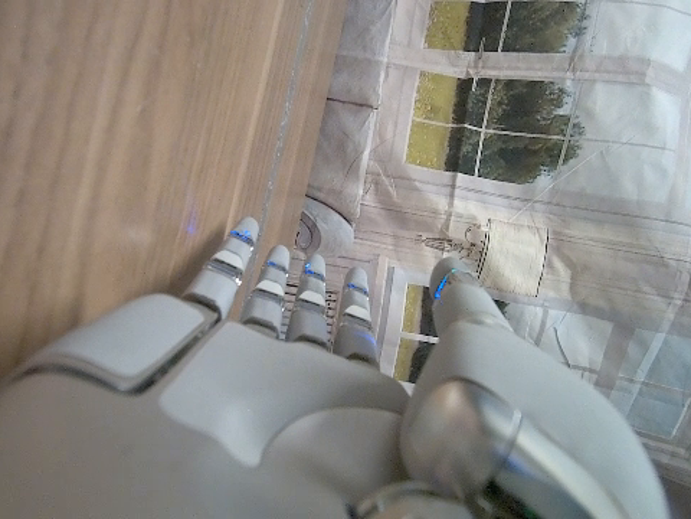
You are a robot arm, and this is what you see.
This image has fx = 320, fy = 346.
Roughly how far is the surface at (23, 287) from the surface at (347, 221) in the actual scene? ~519mm
Roughly how far is the surface at (32, 159) from the surface at (267, 464) in the actual scene? ~78mm
Roughly how far is the surface at (654, 449) from the surface at (164, 453) in the actual scene? ~849mm
Camera-wise, the surface at (654, 449) or the surface at (32, 159), which is closer? The surface at (32, 159)
